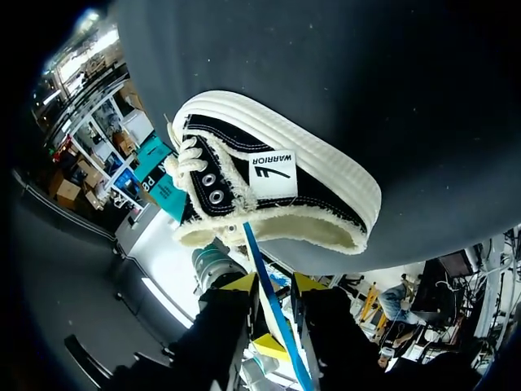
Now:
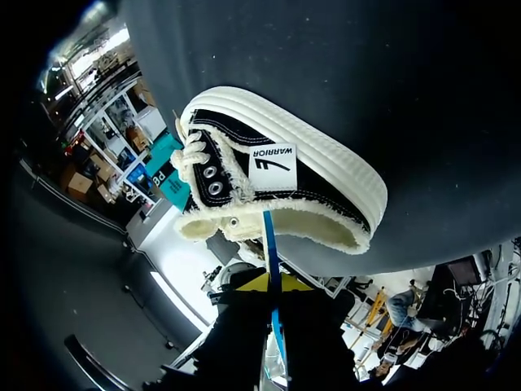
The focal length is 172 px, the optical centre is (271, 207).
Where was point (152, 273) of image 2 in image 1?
[143, 279]
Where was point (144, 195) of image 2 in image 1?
[132, 201]
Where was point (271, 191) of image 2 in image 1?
[273, 198]
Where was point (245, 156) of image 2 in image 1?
[244, 163]
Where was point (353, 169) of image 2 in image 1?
[351, 175]
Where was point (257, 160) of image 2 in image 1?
[257, 168]
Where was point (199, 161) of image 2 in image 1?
[197, 169]
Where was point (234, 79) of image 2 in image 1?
[229, 83]
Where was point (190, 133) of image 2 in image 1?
[184, 139]
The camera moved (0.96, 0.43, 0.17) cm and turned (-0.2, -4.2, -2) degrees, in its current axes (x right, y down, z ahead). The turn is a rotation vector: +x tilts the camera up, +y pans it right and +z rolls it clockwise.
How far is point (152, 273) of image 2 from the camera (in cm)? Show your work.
Same point in image 1: (143, 279)
Lens distortion: too large to triangulate
Depth by eye ≈ 243.2 cm
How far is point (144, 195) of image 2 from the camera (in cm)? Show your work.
Same point in image 1: (132, 201)
Lens distortion: too large to triangulate
Depth by eye ≈ 251.3 cm
